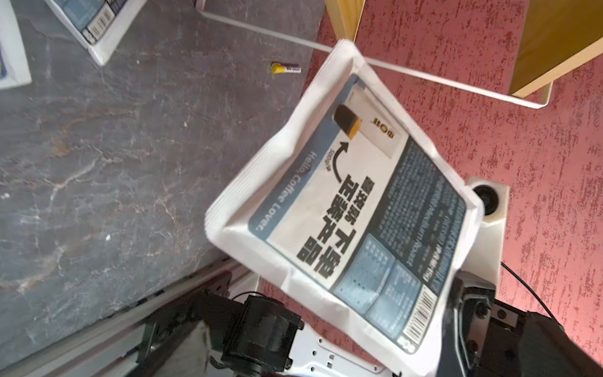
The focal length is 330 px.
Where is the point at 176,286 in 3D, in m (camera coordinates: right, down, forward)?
(-0.155, 0.116, 0.486)

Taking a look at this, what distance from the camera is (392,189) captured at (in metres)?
0.15

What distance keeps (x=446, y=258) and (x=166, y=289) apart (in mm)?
390

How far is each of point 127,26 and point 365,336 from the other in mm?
267

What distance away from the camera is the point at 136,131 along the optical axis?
328 mm

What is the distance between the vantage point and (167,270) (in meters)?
0.45

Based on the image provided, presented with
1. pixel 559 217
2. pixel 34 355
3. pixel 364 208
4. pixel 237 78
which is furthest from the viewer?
pixel 559 217

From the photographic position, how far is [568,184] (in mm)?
671

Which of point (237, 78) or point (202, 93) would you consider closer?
point (202, 93)

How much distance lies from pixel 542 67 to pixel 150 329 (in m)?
0.48

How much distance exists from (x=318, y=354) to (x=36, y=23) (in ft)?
1.49

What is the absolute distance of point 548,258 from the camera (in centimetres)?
68.8

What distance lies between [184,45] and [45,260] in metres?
0.20

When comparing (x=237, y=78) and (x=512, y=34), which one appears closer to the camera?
(x=237, y=78)

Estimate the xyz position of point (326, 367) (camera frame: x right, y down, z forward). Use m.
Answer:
(0.041, 0.234, 0.495)

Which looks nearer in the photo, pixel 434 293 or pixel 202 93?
pixel 434 293

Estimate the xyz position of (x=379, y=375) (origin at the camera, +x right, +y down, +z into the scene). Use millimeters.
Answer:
(125, 269, 531)

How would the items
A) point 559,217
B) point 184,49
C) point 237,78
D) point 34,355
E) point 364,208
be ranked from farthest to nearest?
point 559,217 → point 237,78 → point 184,49 → point 34,355 → point 364,208

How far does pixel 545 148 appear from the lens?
680 millimetres

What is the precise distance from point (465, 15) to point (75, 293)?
2.775 feet

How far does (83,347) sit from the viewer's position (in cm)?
35.8

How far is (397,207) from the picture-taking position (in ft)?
0.50

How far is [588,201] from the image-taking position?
66.1 centimetres
